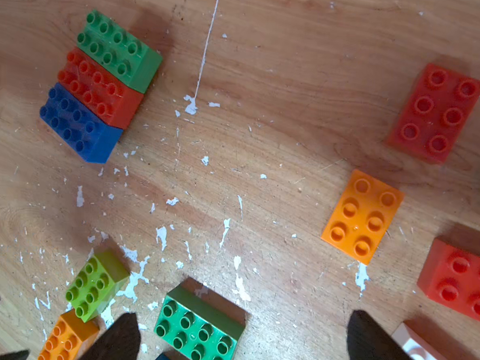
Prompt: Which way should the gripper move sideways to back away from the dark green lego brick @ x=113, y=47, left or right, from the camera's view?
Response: Right.

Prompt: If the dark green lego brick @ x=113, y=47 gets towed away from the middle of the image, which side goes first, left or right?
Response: Left.

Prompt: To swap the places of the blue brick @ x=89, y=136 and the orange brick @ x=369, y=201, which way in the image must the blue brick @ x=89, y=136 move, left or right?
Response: Right.

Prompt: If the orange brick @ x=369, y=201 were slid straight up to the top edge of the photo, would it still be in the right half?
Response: Yes.

